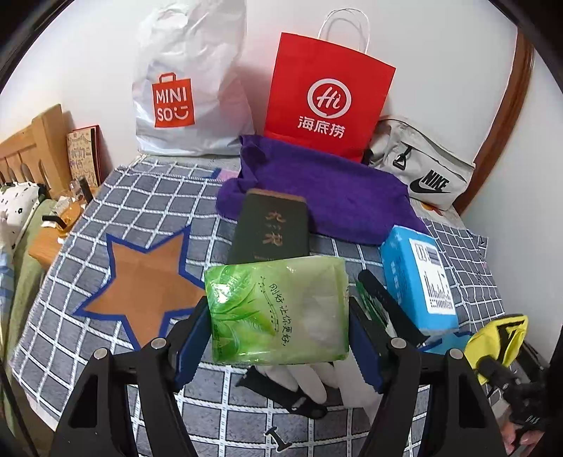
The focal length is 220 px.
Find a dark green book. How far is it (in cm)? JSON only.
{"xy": [274, 225], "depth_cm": 22.5}
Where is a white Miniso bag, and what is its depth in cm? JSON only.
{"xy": [187, 81], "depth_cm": 24.4}
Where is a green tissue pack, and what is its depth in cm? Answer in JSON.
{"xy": [278, 309], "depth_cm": 10.0}
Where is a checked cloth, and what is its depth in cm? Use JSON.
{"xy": [148, 197], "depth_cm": 29.9}
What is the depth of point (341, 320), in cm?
10.0
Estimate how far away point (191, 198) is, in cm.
31.3
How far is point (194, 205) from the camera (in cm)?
30.5
